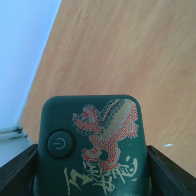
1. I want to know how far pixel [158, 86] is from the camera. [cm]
approx. 20.9 centimetres
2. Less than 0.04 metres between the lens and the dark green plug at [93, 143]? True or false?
false
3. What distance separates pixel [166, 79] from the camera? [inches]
approx. 8.0 inches
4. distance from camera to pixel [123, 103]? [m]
approx. 0.087 metres
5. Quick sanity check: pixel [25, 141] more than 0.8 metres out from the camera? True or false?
false
